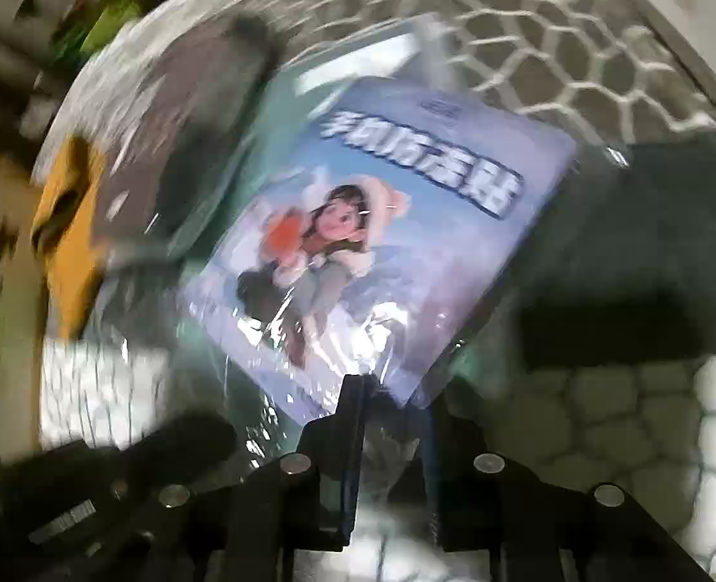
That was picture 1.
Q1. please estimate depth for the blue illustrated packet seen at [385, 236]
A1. 13.4cm

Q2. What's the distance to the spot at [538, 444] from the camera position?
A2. 12.4cm

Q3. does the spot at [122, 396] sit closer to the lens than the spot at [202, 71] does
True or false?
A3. false

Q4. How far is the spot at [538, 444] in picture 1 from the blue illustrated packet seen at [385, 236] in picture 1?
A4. 9.3cm

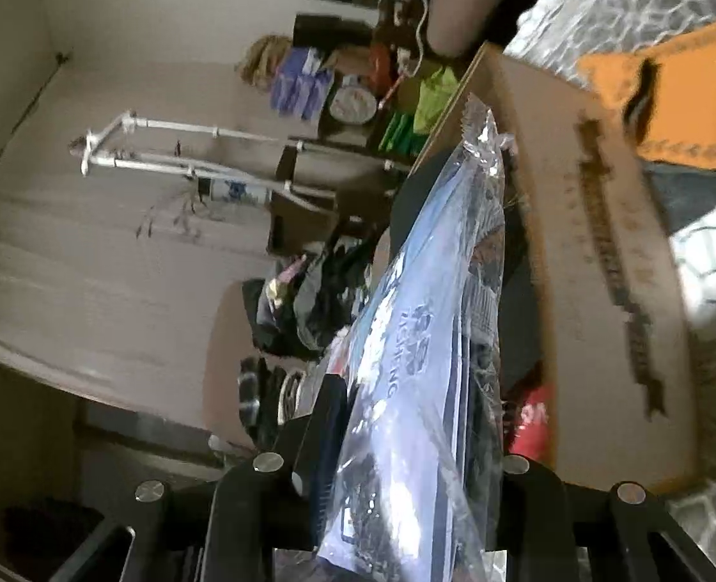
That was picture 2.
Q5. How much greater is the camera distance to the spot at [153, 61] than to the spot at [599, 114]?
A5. 158.9cm

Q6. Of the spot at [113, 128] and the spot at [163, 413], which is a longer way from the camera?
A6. the spot at [163, 413]

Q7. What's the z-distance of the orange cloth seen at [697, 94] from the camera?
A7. 17.8cm

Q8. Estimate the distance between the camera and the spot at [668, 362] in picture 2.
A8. 16.3cm

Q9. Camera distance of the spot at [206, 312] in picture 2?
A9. 153.2cm

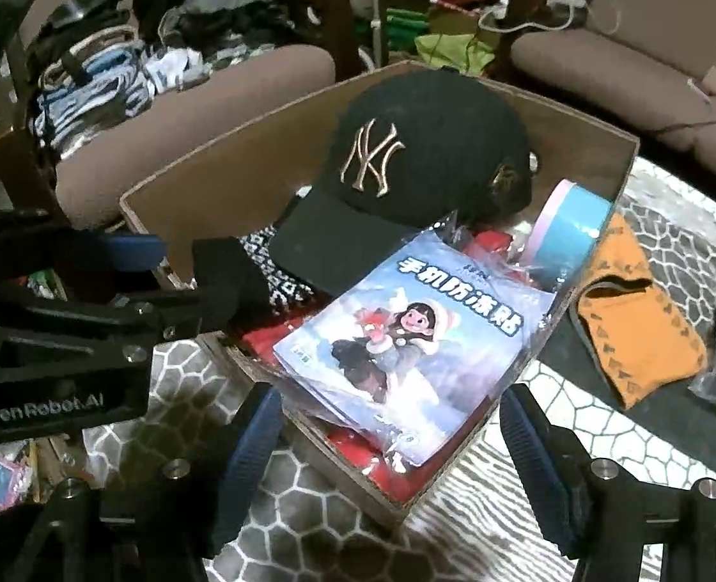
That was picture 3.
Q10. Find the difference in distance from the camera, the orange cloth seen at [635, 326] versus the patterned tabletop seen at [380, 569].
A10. 8.7cm

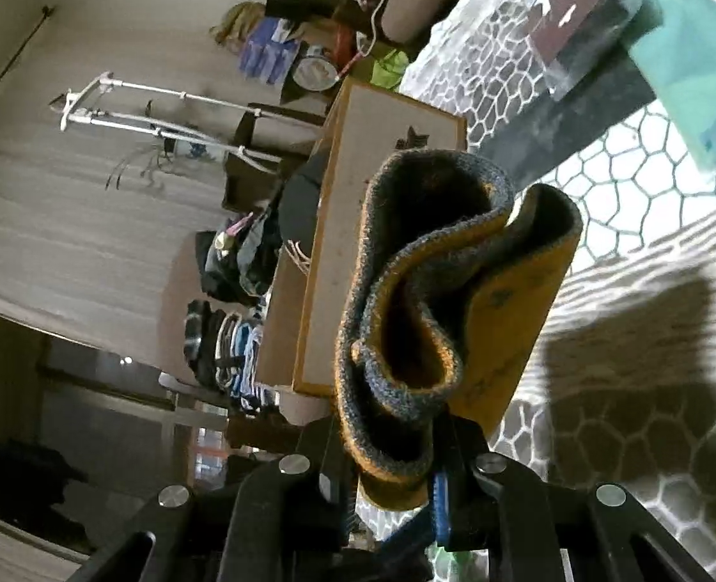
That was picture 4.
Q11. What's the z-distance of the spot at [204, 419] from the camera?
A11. 322.7cm

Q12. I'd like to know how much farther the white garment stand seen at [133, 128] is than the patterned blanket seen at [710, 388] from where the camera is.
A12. 110.8cm

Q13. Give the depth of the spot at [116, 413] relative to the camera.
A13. 294.5cm

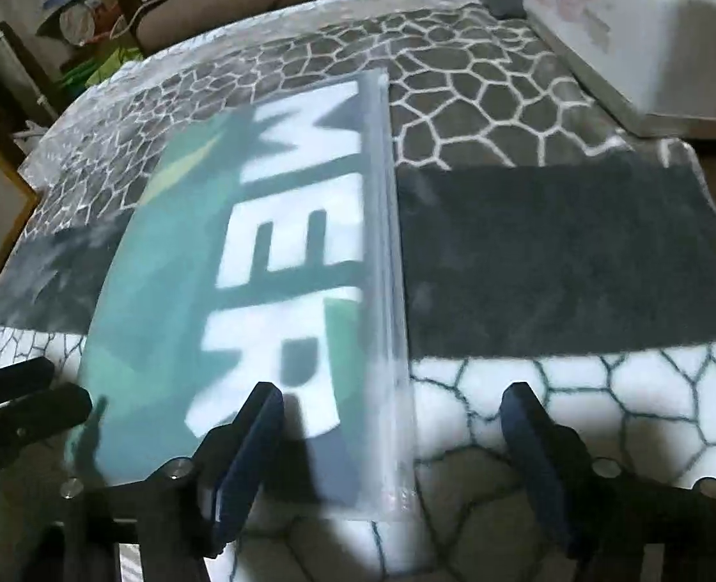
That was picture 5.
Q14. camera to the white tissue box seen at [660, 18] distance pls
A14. 9.4cm

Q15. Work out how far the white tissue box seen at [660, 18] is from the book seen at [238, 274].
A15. 21.3cm

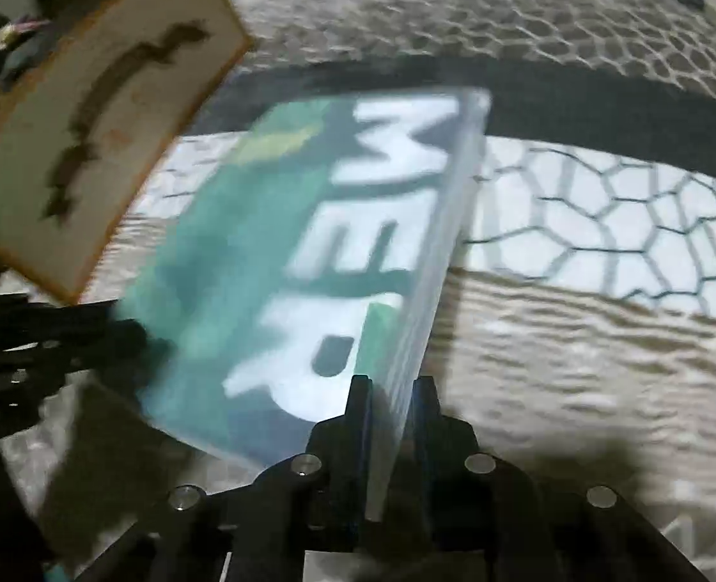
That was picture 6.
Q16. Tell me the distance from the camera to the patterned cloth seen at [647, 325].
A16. 13.9cm

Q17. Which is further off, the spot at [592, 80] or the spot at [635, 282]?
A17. the spot at [592, 80]

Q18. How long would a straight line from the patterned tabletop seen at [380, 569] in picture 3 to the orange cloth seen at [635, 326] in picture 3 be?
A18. 30.8cm

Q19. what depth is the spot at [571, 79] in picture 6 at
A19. 21.6cm

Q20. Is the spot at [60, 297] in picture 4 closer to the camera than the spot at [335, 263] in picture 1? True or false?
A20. false

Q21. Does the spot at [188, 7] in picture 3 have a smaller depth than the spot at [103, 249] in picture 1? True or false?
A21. false

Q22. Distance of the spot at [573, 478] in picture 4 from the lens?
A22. 19.7cm

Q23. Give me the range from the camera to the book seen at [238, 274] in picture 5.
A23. 16.6cm

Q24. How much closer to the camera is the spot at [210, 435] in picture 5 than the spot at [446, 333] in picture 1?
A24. 3.0cm

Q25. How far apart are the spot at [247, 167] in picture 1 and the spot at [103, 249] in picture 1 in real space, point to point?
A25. 10.4cm

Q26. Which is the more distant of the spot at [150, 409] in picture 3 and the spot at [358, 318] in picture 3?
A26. the spot at [150, 409] in picture 3

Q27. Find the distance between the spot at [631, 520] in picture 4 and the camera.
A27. 5.2cm

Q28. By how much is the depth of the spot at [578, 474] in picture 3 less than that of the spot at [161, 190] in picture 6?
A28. 22.6cm

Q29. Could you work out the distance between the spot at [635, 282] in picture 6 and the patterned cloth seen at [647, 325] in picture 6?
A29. 2.2cm

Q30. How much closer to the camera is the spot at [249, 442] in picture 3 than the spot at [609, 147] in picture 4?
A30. 12.8cm

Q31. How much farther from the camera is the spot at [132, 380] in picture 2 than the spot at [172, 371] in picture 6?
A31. 122.0cm

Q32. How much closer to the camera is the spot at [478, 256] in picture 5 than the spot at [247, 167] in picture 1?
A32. 6.5cm

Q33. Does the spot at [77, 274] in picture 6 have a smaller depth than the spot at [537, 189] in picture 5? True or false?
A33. false

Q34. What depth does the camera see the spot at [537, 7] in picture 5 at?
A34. 19.4cm

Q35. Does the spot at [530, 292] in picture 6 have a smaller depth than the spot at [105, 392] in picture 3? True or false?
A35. false

